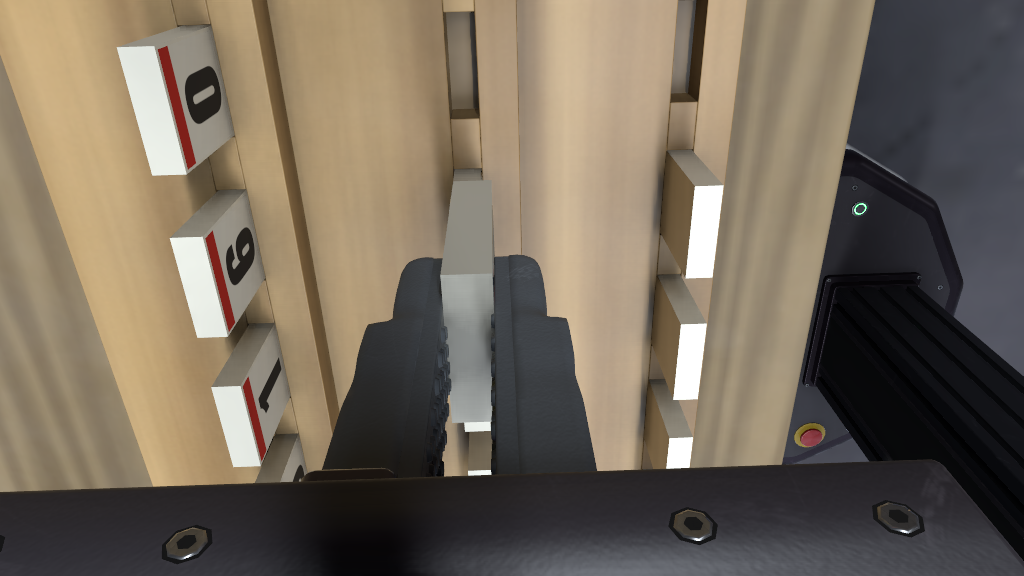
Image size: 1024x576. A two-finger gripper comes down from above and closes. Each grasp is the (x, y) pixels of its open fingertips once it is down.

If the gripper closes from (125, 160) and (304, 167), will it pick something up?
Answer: No

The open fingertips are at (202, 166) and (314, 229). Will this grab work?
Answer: No

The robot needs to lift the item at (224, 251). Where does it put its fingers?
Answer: [[174, 224], [284, 282]]

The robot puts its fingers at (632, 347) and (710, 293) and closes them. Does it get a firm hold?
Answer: Yes

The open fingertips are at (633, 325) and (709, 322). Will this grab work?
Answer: Yes

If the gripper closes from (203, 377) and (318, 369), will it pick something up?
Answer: Yes

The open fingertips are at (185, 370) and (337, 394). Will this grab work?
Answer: Yes

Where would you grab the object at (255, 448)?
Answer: [[201, 371], [319, 376]]

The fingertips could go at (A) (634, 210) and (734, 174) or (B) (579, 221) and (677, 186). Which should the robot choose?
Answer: A

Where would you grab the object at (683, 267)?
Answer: [[642, 202], [722, 201]]

